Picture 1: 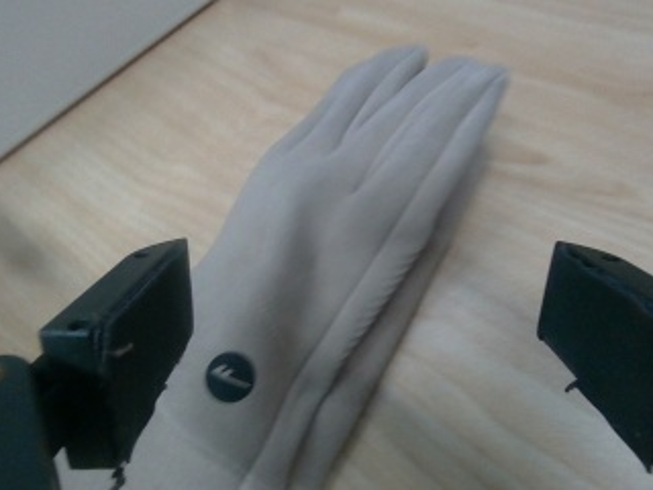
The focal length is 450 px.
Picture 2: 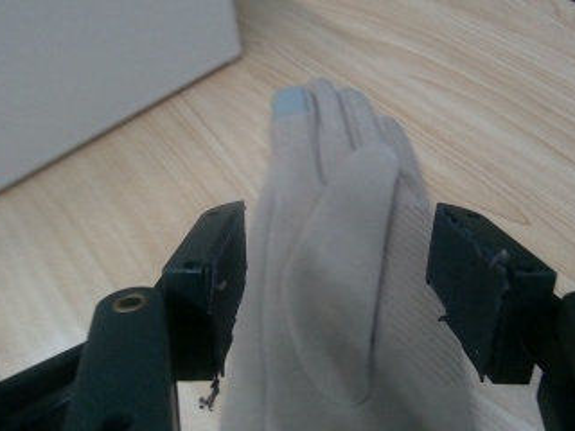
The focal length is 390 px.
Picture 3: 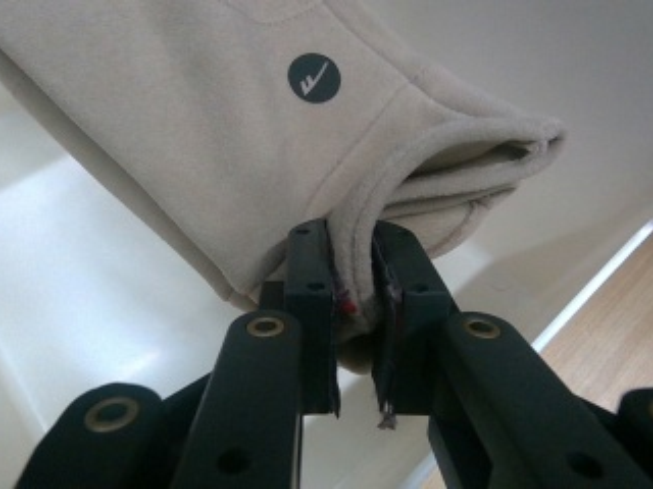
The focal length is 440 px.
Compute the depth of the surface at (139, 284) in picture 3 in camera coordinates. About 205 millimetres
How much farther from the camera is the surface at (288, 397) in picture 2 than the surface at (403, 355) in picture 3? 62 millimetres
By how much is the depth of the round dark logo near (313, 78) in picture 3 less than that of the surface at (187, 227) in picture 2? 31 millimetres
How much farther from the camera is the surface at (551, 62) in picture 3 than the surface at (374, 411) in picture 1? 144 millimetres
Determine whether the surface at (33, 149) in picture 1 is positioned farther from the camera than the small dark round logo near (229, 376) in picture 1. Yes
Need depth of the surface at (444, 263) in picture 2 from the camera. About 92 millimetres
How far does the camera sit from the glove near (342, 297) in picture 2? About 142 millimetres
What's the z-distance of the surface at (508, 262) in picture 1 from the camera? About 178 millimetres
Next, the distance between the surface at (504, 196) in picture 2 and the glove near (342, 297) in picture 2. About 104 millimetres
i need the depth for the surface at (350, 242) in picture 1 About 169 millimetres
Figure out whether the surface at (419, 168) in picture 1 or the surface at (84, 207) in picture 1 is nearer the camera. The surface at (419, 168) in picture 1
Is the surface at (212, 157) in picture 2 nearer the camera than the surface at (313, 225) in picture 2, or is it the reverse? The surface at (313, 225) in picture 2
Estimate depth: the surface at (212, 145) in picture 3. About 139 millimetres
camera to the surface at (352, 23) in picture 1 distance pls About 285 millimetres
